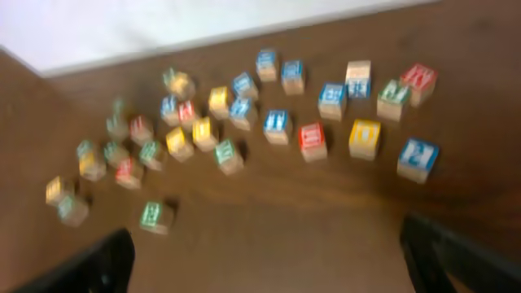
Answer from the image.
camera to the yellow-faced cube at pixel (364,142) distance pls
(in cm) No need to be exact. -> 30 centimeters
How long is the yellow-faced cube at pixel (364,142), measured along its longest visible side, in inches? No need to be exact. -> 2 inches
